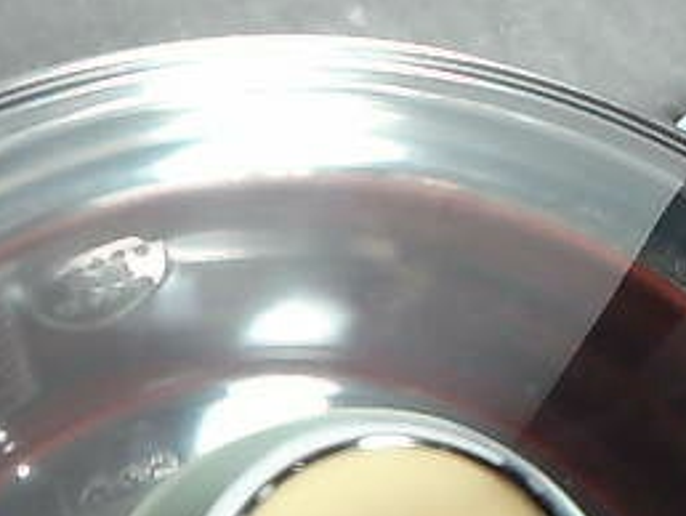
[INFO] the spot at pixel (402, 456) depth (from camera): 0.125 m
[INFO] viewer distance to the spot at pixel (610, 230): 0.229 m
[INFO] the spot at pixel (572, 387) vs the spot at pixel (333, 469) depth delta: 0.112 m
[INFO] the spot at pixel (264, 509) camera distance: 0.121 m
[INFO] the spot at pixel (333, 469)–the spot at pixel (402, 456) distance: 0.007 m
[INFO] measured depth of the spot at pixel (615, 480): 0.233 m
[INFO] distance between the spot at pixel (264, 509) and the spot at pixel (615, 480): 0.129 m
